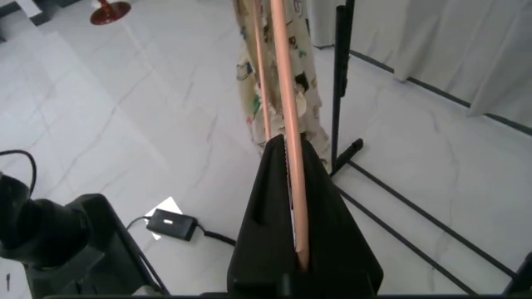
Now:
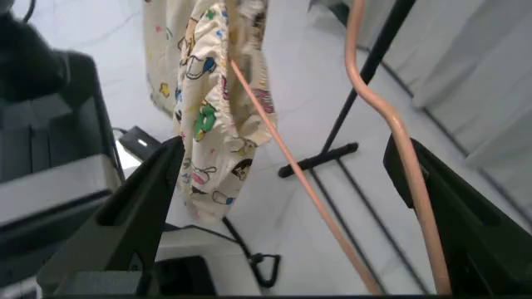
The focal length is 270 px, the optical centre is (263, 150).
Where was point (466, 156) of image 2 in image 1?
[469, 107]
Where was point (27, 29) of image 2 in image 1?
[45, 207]
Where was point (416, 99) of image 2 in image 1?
[397, 72]
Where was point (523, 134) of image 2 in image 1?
[511, 68]
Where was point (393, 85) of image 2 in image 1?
[371, 69]
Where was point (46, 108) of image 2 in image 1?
[82, 260]
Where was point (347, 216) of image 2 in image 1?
[381, 212]
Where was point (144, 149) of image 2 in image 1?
[170, 226]
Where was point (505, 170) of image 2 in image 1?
[512, 106]
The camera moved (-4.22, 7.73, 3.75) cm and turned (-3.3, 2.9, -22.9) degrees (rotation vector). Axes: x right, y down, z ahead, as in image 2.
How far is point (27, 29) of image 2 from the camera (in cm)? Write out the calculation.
Same point in image 1: (45, 207)
Lens distortion: small
Without the rotation = (45, 207) rotated by (3.3, -2.9, 22.9) degrees = (20, 98)
Disparity in y = 98 - 29 = 69 px
Pixels from centre = 98 - 150 = -52 px
Depth = (focal length * move down - pixels from centre * move ahead) / disparity = (270 * 7.73 - (-52) * 3.75) / 69 = (2087.1 - (-195)) / 69 = 2282.1 / 69 = 33.1 cm
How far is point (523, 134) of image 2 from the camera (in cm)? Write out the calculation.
Same point in image 1: (511, 68)
Lens distortion: too large to triangulate
Estimated depth: about 106.0 cm
